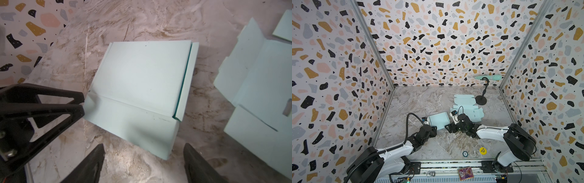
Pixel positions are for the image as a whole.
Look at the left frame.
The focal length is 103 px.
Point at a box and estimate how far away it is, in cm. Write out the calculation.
Pixel: (142, 82)
Edges: (123, 139), (157, 40)
Apparent size = √((157 - 123)² + (139 - 40)²) = 105 px
Physical size ≈ 13.6 cm
Distance = focal length × physical size / apparent size = 103 × 13.6 / 105 = 13.3 cm
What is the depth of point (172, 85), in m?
0.123
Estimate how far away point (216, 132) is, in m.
0.130
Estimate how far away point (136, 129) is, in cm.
12.2
